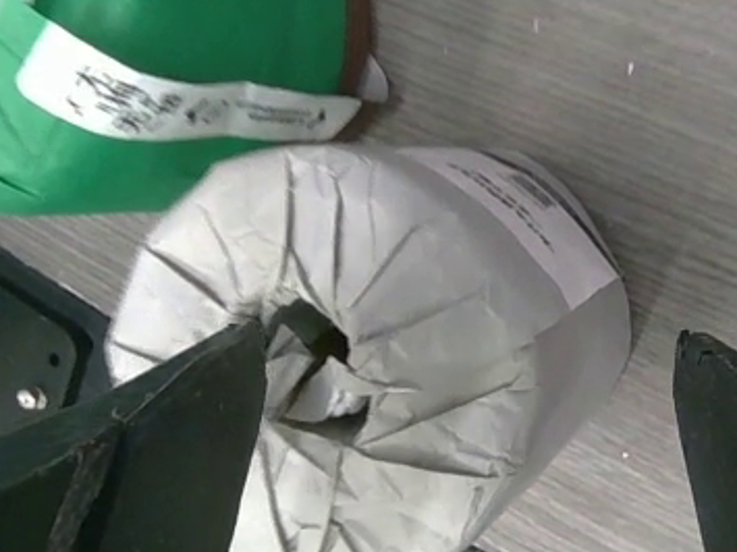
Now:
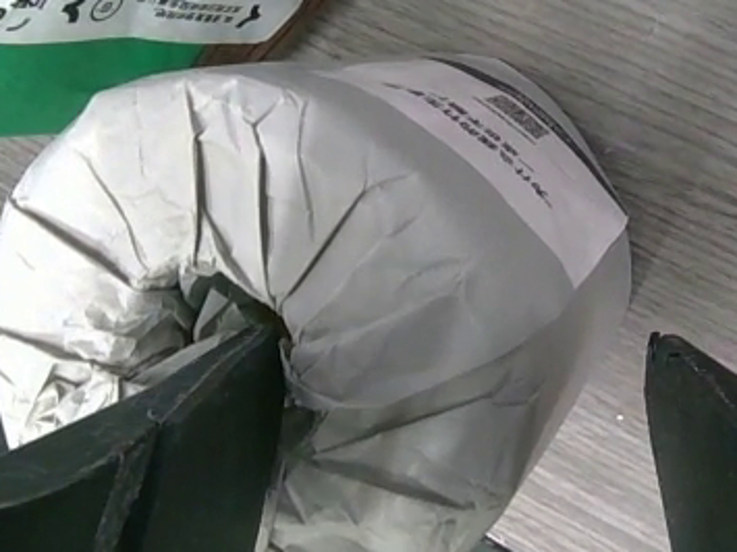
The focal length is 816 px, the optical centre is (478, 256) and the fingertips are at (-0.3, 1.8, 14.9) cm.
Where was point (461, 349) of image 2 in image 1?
[486, 344]
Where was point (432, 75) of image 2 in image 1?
[465, 157]
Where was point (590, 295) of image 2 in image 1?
[588, 325]
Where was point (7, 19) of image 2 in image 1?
[149, 122]
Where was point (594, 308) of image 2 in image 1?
[593, 339]
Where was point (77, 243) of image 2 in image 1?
[190, 277]
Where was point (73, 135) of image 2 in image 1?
[197, 194]
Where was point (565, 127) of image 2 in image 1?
[571, 203]
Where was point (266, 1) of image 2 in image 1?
[331, 106]
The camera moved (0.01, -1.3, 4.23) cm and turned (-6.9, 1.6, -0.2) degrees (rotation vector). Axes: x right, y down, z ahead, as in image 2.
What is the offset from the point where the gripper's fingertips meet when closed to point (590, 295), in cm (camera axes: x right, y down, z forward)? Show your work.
In image 1: (588, 325)
Lens distortion: small
Without the rotation = (588, 325) rotated by (6.9, -1.6, 0.2) degrees = (564, 227)
Parallax in y = 227 - 295 = -68 px
Pixels from centre = 227 - 256 = -29 px
Depth = (focal length * move down - pixels from centre * move ahead) / parallax = (816 * (-1.3) - (-29) * 4.23) / (-68) = (-1060.8 - (-122.67)) / (-68) = -938.13 / (-68) = 13.8 cm
Right of the camera = (x - centre x) * depth / focal length = (590 - 478) * 13.8 / 816 = 1.9 cm
Down from the camera = (y - centre y) * depth / focal length = (295 - 256) * 13.8 / 816 = 0.7 cm
Offset = (right, down, depth) - fingertips = (1.9, 0.7, 13.8) - (-0.3, 1.8, 14.9) = (2.2, -1.1, -1.1) cm
Would the fingertips close on that exact spot? maybe
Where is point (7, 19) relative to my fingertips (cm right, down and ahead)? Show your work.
In image 1: (149, 122)
Lens distortion: small
Without the rotation = (149, 122) rotated by (6.9, -1.6, 0.2) degrees = (113, 15)
Parallax in x = 113 - 7 = 106 px
Pixels from centre = 113 - 478 = -365 px
Depth = (focal length * move right - pixels from centre * move ahead) / parallax = (816 * 0.01 - (-365) * 4.23) / 106 = (8.16 - (-1543.95)) / 106 = 1552.11 / 106 = 14.6 cm
Right of the camera = (x - centre x) * depth / focal length = (7 - 478) * 14.6 / 816 = -8.4 cm
Down from the camera = (y - centre y) * depth / focal length = (19 - 256) * 14.6 / 816 = -4.2 cm
Offset = (right, down, depth) - fingertips = (-8.4, -4.2, 14.6) - (-0.3, 1.8, 14.9) = (-8.1, -6.0, -0.3) cm
Would the fingertips close on that exact spot? no
